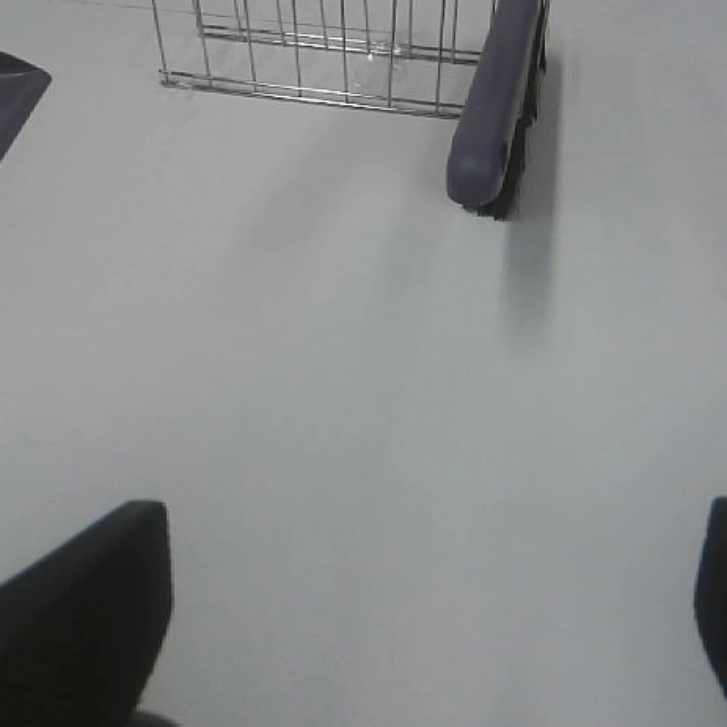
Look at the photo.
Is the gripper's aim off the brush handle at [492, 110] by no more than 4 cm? No.
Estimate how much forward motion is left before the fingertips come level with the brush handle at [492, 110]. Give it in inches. 12
